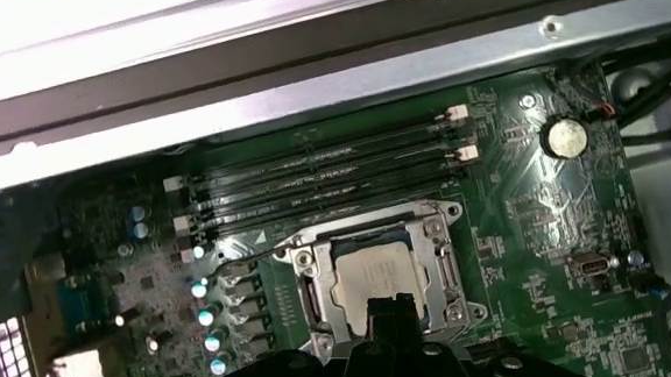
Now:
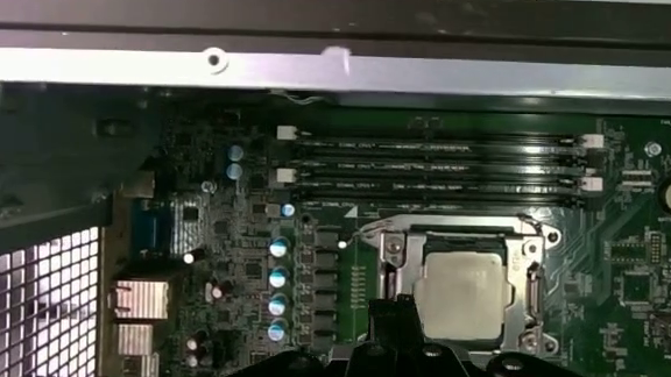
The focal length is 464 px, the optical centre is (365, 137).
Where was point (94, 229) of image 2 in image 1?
[13, 321]
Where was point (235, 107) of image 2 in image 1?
[127, 171]
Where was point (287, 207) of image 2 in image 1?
[196, 250]
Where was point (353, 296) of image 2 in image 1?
[283, 314]
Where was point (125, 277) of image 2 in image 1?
[60, 355]
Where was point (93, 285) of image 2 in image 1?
[25, 372]
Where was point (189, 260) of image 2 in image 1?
[120, 322]
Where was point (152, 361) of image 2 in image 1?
out of view
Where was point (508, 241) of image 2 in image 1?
[408, 226]
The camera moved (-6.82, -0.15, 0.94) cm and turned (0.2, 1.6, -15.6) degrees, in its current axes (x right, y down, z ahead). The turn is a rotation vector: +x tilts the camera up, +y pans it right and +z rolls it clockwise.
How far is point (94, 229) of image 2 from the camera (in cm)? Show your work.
Same point in image 1: (13, 321)
Lens distortion: small
Without the rotation = (13, 321) rotated by (-0.2, -1.6, 15.6) degrees = (-46, 221)
Disparity in x = -46 − 94 = -140 px
Pixels from centre = -46 − 365 = -411 px
Depth = (focal length × move right − pixels from centre × move ahead) ÷ disparity = (464 × (-6.82) − (-411) × 0.94) ÷ (-140) = (-3164.48 − (-386.34)) ÷ (-140) = -2778.14 ÷ (-140) = 19.8 cm
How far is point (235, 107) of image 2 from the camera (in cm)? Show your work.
Same point in image 1: (127, 171)
Lens distortion: small
Without the rotation = (127, 171) rotated by (-0.2, -1.6, 15.6) degrees = (110, 105)
Disparity in x = 110 − 235 = -125 px
Pixels from centre = 110 − 365 = -255 px
Depth = (focal length × move right − pixels from centre × move ahead) ÷ disparity = (464 × (-6.82) − (-255) × 0.94) ÷ (-125) = (-3164.48 − (-239.7)) ÷ (-125) = -2924.78 ÷ (-125) = 23.4 cm
